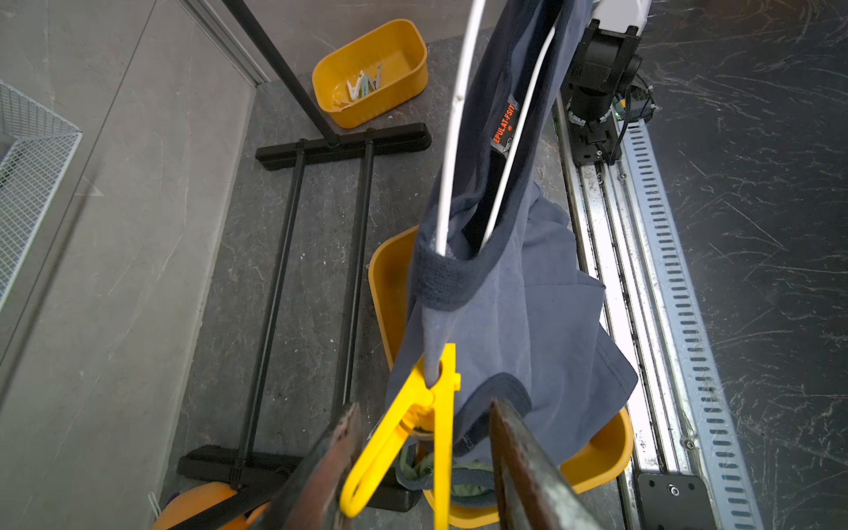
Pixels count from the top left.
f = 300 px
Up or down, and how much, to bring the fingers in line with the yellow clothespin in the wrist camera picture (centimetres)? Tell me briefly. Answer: Around 1.0 centimetres up, I think.
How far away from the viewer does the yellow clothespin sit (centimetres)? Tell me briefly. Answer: It's 8.9 centimetres away.
